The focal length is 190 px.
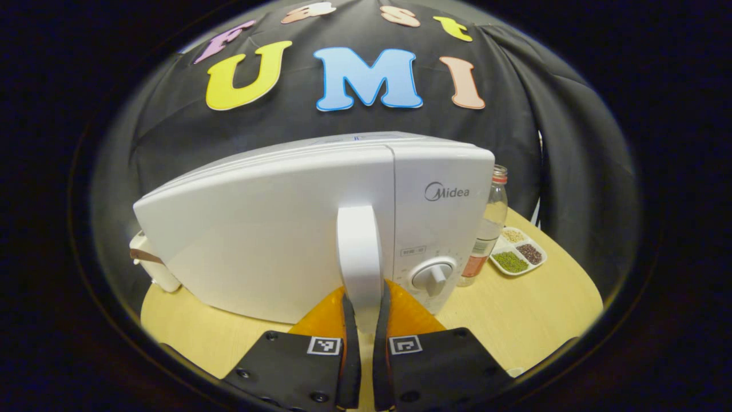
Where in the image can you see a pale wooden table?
[532, 309]

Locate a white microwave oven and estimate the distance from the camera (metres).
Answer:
[320,224], 0.113 metres

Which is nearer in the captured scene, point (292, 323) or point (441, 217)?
point (441, 217)

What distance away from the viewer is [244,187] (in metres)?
0.096

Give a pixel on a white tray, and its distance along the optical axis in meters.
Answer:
[519,252], 0.299 meters

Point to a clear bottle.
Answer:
(490, 224)

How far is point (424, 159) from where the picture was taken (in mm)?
97

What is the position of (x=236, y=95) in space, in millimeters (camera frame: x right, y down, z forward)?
(-438, -436, 369)

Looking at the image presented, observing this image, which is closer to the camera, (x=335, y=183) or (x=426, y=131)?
(x=335, y=183)

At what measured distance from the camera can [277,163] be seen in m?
0.095

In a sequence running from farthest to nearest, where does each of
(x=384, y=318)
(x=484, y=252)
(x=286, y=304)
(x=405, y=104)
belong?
(x=405, y=104) → (x=484, y=252) → (x=286, y=304) → (x=384, y=318)

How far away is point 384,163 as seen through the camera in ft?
0.316

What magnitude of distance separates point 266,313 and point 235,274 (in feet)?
0.299

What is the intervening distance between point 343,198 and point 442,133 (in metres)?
0.664

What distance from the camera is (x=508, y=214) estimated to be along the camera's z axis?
1.554ft

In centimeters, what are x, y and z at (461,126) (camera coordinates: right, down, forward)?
(37.9, -37.9, 58.7)

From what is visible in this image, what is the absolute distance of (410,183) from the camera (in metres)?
0.103

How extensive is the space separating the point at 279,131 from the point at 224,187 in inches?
20.26

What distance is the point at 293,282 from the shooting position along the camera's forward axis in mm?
141

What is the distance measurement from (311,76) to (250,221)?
0.605 metres

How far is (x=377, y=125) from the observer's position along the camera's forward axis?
1.824 feet
